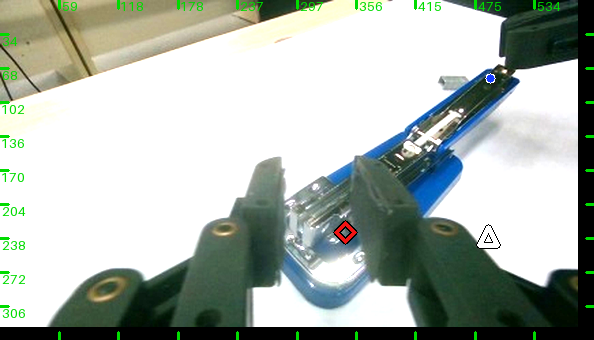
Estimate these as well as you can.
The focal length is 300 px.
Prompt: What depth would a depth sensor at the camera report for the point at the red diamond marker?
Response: 5.4 inches.

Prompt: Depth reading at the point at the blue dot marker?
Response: 8.3 inches.

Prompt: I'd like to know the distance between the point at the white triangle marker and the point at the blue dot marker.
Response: 4.6 inches.

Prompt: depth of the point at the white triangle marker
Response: 6.5 inches.

